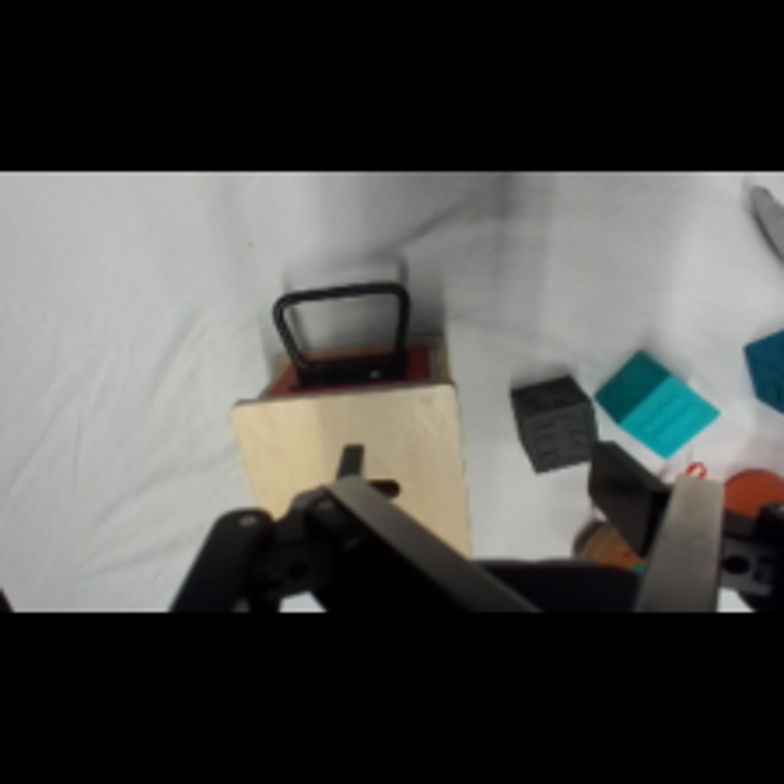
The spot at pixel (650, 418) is 5.0cm above the work surface.
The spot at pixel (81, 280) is 0.0cm above the work surface.
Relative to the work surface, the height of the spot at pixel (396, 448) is 11.2cm.
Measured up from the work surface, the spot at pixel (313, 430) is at 11.0cm.
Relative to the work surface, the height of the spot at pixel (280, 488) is 11.1cm.
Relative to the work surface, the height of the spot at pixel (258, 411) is 10.8cm.
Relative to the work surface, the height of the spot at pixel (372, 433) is 11.1cm.
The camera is 36.2cm above the work surface.
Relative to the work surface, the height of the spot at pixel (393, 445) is 11.2cm.
